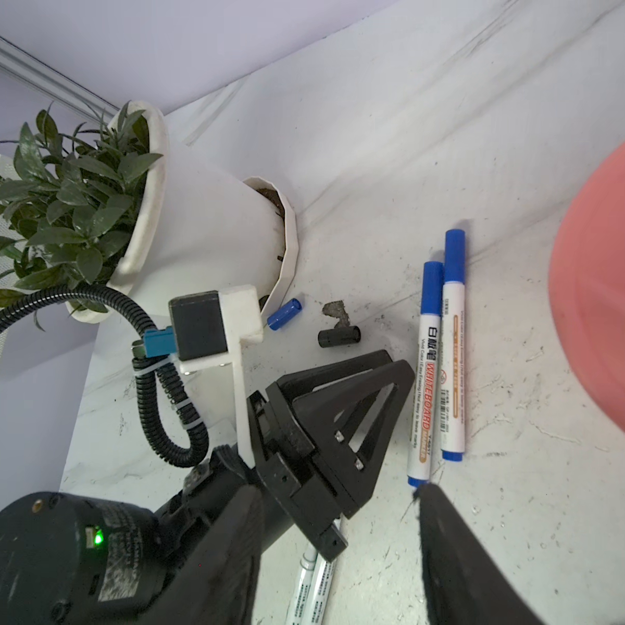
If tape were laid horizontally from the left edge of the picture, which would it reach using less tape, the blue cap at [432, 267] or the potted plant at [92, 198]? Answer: the potted plant
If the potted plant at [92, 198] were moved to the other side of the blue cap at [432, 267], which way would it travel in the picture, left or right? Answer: right
